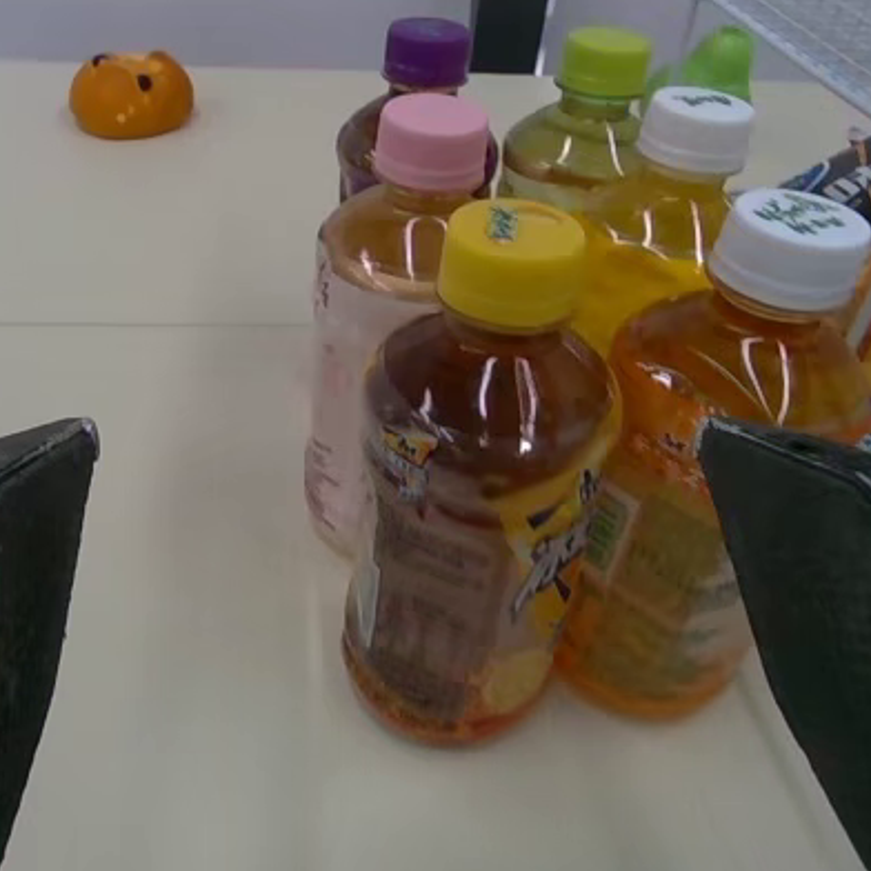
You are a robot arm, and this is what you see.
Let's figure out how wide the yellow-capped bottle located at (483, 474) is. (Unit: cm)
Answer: 5.5 cm
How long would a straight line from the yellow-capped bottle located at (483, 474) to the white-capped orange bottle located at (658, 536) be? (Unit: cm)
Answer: 5.6 cm
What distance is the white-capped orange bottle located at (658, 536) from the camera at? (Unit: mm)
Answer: 217 mm
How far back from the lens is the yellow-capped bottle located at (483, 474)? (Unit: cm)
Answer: 19.6 cm
